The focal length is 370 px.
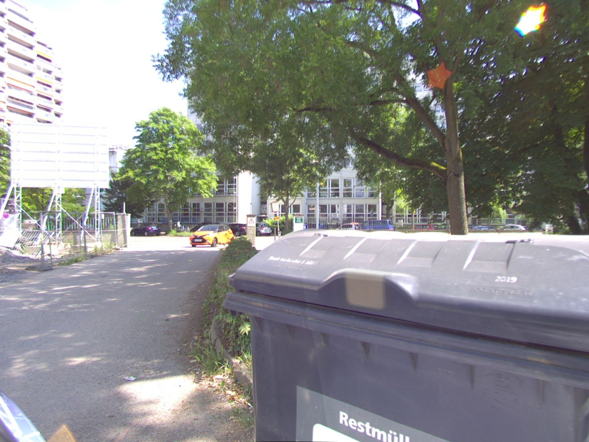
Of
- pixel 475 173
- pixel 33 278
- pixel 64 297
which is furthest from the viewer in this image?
pixel 475 173

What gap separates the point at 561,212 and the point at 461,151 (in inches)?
210

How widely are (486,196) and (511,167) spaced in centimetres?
139

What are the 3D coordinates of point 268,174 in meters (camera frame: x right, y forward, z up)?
(-1.13, 15.78, 1.93)

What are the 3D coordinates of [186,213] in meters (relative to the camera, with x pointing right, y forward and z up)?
(-16.57, 56.44, 1.18)

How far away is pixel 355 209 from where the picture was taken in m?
53.9

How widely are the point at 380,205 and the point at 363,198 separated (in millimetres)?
2487

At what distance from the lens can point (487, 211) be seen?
14.6 metres

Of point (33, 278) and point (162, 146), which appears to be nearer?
point (33, 278)

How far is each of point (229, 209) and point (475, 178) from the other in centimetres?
4792

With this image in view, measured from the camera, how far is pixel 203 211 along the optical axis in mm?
51191

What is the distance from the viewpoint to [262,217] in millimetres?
55494

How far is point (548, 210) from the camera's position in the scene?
12962mm

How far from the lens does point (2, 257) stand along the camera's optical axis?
15.1 meters

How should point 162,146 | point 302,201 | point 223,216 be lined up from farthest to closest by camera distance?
1. point 302,201
2. point 223,216
3. point 162,146

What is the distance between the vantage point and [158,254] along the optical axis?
727 inches

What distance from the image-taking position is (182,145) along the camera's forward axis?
44128mm

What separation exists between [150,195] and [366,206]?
96.0 ft

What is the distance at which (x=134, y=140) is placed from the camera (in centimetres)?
3926

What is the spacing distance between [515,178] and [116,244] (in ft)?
62.4

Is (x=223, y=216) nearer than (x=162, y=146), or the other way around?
(x=162, y=146)

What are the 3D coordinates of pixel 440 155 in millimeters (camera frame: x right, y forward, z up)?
(6132, 15465, 2693)
